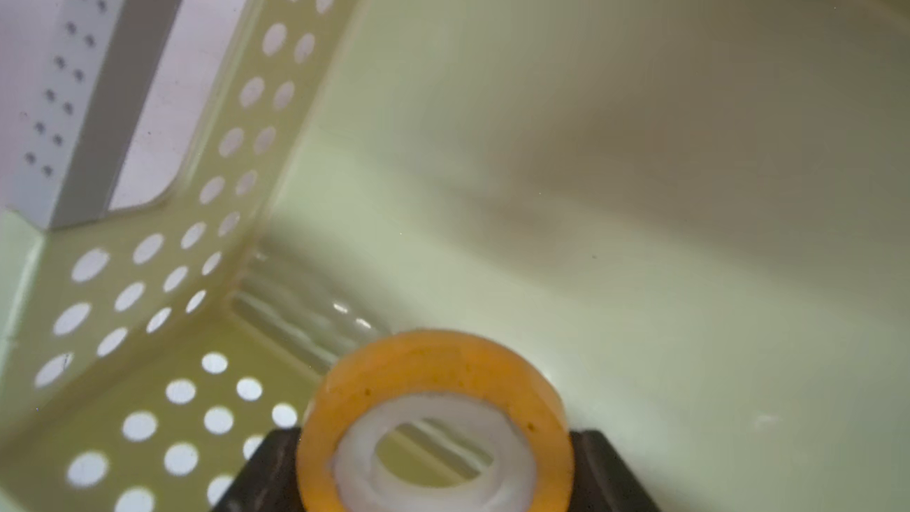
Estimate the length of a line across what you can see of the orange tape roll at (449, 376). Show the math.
Actual span: about 5.0 cm
Edge pixels: (298, 450), (572, 450)
Apparent span = 572 - 298 = 274 px
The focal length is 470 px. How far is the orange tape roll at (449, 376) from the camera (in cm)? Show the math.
Depth = focal length * actual span / apparent span = 470 * 5.0 / 274 = 8.6 cm
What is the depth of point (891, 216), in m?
0.141
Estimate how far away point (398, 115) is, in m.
0.162
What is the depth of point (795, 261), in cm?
14.8
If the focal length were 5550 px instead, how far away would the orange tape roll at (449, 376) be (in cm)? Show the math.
Depth = focal length * actual span / apparent span = 5550 * 5.0 / 274 = 101.3 cm
